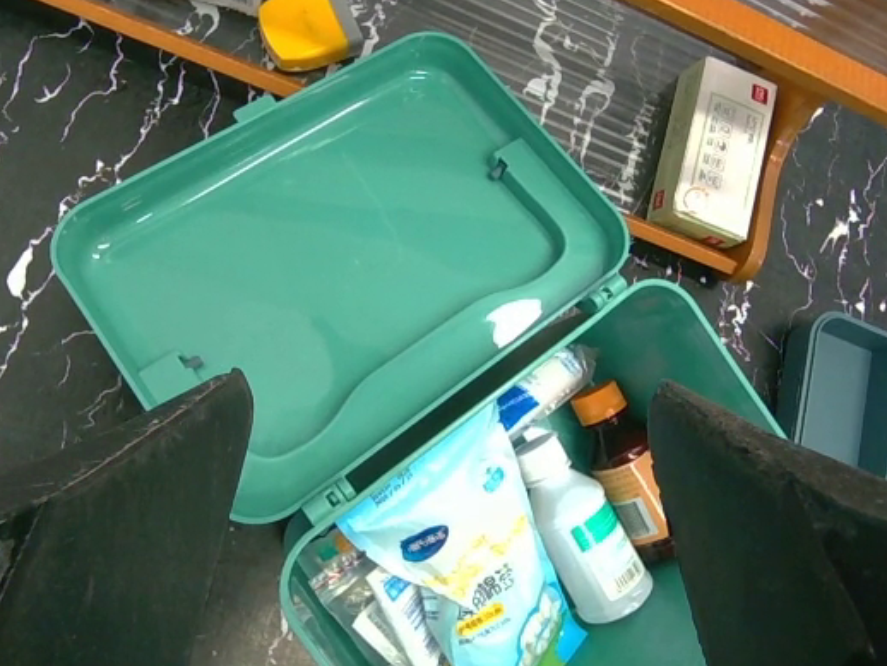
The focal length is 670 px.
Do you disagree or agree: the gripper isn't to the left of the brown bottle located at (624, 456) in the wrist camera image.
disagree
If the gripper swept sideways toward the brown bottle located at (624, 456), which of its sides, right or left, would the gripper reach last, as seen from the camera?
right
